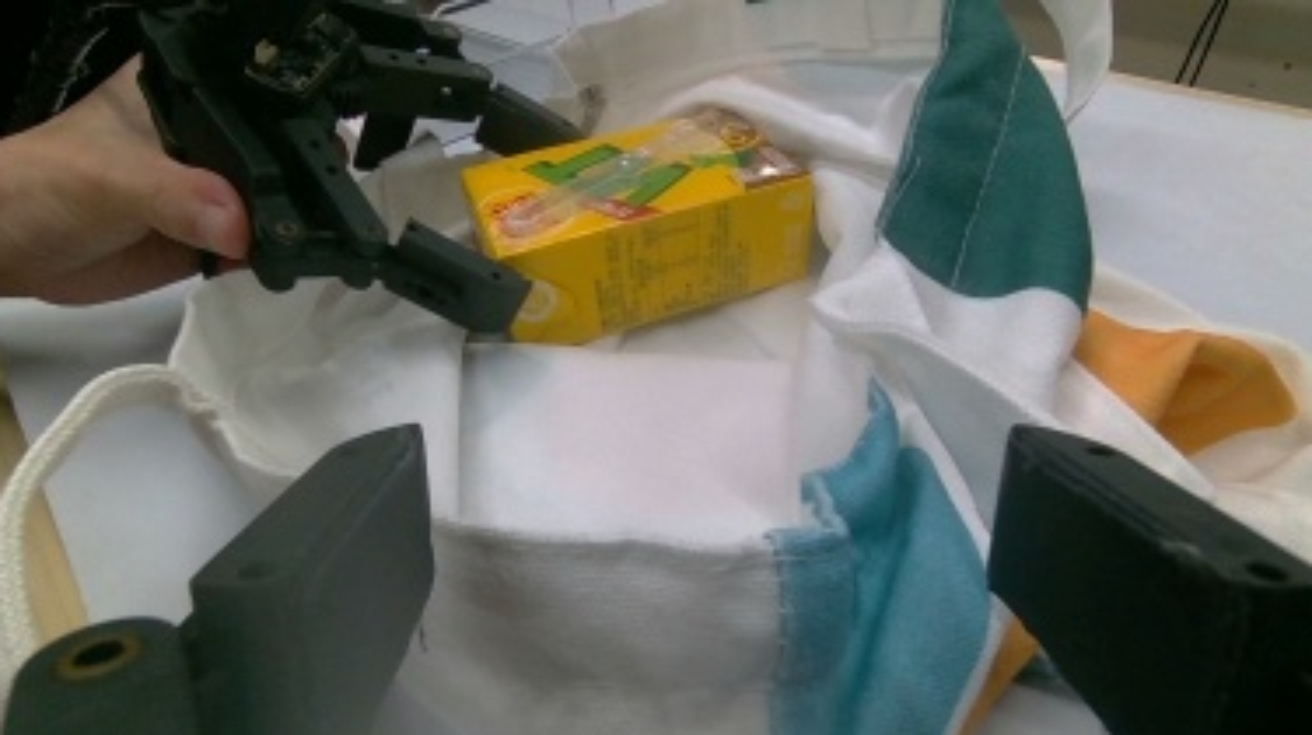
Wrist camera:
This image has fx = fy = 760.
The answer for where the yellow carton at column 652, row 222 is vertically in the image relative to the bag at column 718, row 656 is up.
the yellow carton at column 652, row 222 is the destination; in depth from the camera, the bag at column 718, row 656 goes farther
